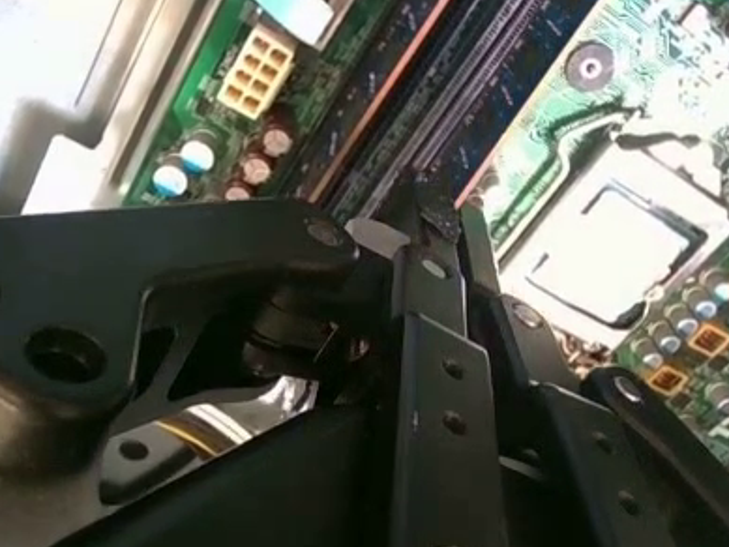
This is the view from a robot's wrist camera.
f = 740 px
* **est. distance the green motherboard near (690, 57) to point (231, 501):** 15.5 cm
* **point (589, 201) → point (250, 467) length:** 14.0 cm
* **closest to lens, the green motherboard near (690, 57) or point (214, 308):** point (214, 308)
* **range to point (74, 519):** 6.8 cm
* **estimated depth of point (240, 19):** 16.8 cm
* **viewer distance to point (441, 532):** 6.7 cm
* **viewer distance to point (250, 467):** 7.4 cm
